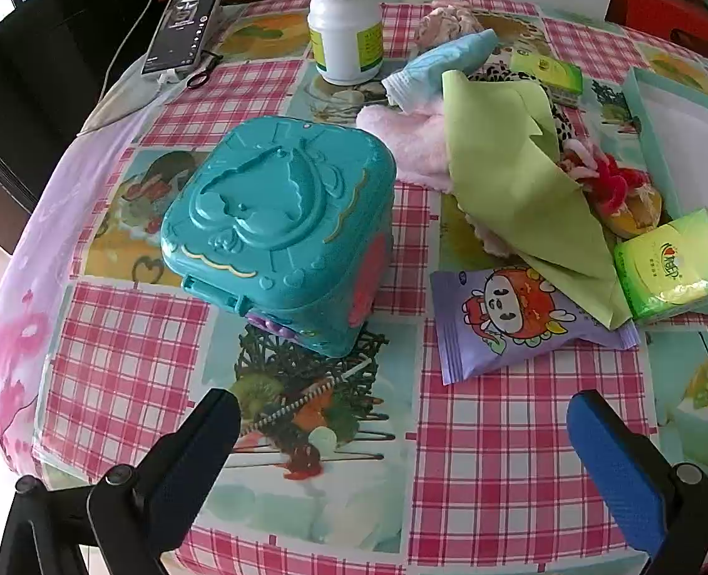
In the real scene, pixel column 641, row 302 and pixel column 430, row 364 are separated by 5 inches, point to point.
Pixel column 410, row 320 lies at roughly 8 inches from the camera.
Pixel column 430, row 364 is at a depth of 7 inches.
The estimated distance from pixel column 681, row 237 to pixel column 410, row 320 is 6 inches.
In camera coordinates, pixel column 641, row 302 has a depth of 6 inches.
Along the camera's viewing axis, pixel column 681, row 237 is 5 inches out.
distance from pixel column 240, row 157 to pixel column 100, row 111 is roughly 13 inches
